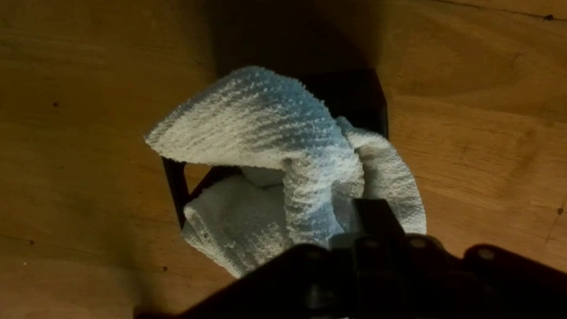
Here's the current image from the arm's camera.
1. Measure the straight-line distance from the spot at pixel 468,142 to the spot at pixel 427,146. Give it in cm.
3.4
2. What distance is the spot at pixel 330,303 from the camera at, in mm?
122
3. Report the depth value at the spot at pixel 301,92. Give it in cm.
19.8
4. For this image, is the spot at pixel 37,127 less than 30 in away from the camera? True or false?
True.
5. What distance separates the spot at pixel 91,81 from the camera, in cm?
38.0
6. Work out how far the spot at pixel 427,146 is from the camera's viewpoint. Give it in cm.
35.6
